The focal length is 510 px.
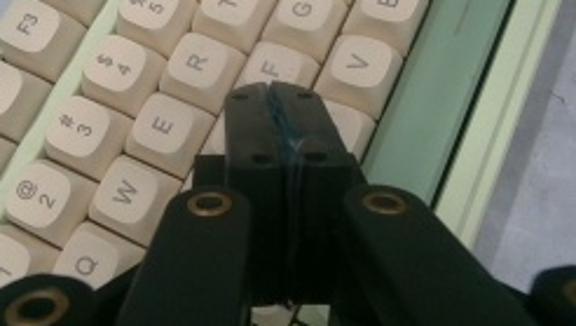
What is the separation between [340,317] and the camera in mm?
84

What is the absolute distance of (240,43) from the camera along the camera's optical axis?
131 mm

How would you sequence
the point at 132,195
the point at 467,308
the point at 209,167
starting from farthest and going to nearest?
the point at 132,195 → the point at 209,167 → the point at 467,308

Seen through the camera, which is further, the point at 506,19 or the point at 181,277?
the point at 506,19

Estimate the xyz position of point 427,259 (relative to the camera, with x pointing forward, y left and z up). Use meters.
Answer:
(0.068, -0.018, -0.012)

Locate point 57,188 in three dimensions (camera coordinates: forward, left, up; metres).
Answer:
(0.117, 0.055, -0.006)

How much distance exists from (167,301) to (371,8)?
0.096 m

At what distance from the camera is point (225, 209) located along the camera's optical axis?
2.98 inches

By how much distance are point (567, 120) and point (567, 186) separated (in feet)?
0.061

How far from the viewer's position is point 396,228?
0.074 metres

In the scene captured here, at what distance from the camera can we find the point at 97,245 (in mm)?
114

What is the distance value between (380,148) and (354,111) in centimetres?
1.0

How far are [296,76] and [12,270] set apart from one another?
0.081 m

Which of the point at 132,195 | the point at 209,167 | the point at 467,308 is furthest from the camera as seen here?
the point at 132,195

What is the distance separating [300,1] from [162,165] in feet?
0.179

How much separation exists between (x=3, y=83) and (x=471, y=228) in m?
0.120

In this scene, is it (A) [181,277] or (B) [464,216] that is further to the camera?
(B) [464,216]

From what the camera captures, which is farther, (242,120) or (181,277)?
(242,120)

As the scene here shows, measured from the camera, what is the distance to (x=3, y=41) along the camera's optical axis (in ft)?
0.413

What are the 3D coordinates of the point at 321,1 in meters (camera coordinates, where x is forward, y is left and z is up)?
(0.130, -0.008, 0.041)

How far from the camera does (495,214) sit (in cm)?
13.9

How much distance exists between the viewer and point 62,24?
129 millimetres

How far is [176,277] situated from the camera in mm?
62
